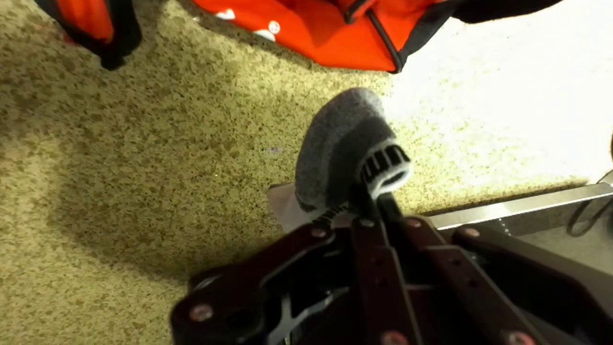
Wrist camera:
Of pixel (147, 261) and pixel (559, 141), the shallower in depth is pixel (147, 261).
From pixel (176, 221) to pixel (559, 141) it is 534mm.
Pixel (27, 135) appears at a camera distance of 311mm.
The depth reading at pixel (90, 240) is 379mm.
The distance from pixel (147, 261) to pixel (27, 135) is 181mm.
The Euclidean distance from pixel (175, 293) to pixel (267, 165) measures 211mm.
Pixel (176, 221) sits 397mm from the camera.
